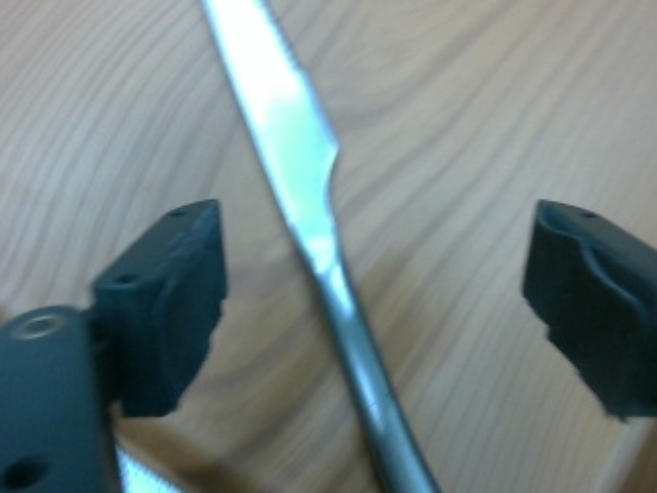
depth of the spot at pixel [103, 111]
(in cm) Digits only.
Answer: 13.2
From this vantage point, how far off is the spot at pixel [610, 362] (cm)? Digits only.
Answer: 7.5
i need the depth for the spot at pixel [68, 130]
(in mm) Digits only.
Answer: 130
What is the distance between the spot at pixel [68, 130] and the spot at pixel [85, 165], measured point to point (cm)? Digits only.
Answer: 1.1
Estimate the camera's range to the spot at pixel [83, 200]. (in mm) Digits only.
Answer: 128
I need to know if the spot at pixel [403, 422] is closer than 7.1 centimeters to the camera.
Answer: no
